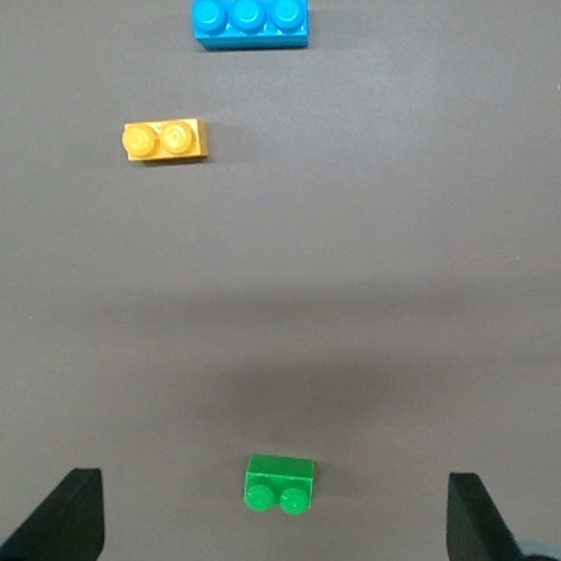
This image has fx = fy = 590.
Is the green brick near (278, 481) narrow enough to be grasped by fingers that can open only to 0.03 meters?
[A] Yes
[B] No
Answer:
[B]
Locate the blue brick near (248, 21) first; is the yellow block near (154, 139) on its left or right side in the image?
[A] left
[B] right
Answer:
[A]
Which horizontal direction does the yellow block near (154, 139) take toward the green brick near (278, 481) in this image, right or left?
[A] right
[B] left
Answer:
[A]
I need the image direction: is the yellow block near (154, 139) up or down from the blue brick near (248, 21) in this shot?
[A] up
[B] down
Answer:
[B]
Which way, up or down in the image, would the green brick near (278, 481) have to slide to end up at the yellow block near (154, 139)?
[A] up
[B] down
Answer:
[A]
